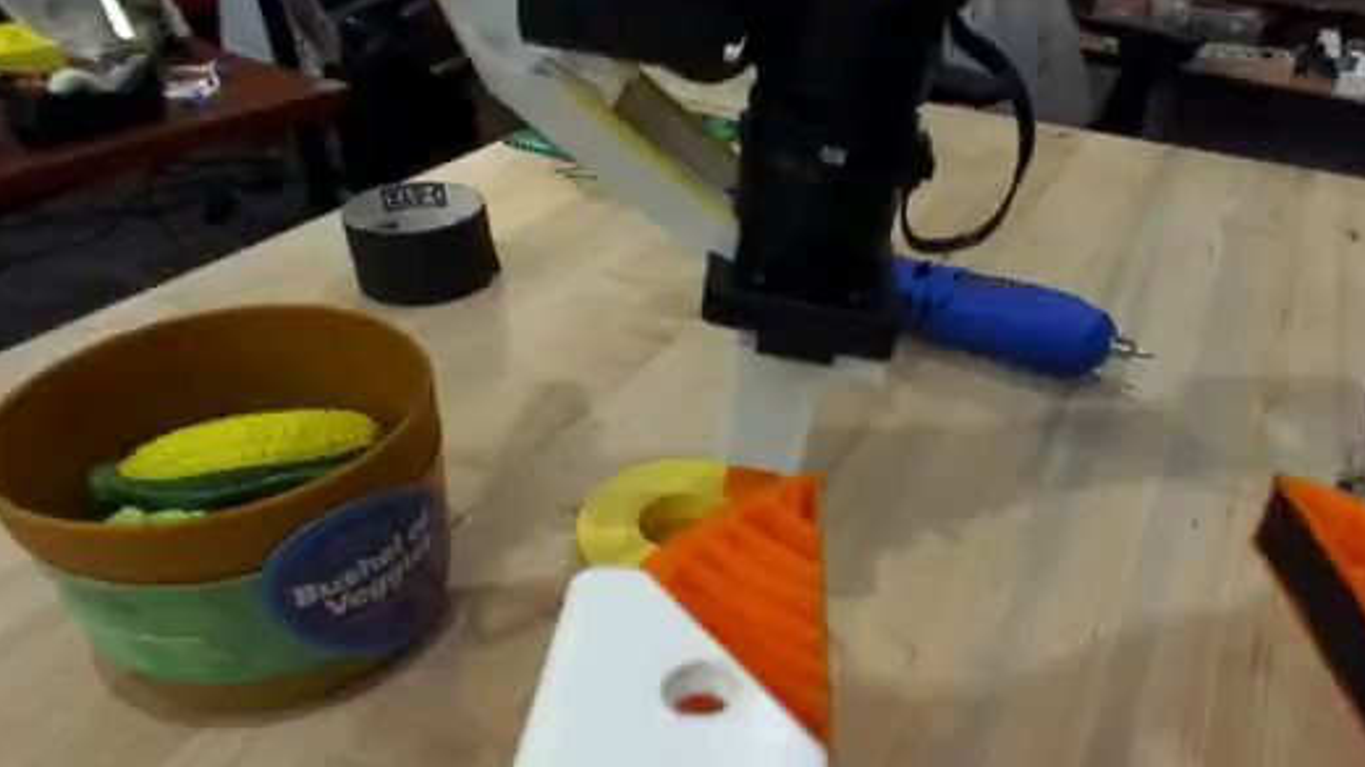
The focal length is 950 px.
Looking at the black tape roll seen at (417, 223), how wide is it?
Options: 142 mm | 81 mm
81 mm
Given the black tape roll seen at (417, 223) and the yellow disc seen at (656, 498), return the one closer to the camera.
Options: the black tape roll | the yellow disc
the yellow disc
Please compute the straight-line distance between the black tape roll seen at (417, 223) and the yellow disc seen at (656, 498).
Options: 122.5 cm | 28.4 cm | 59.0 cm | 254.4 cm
28.4 cm
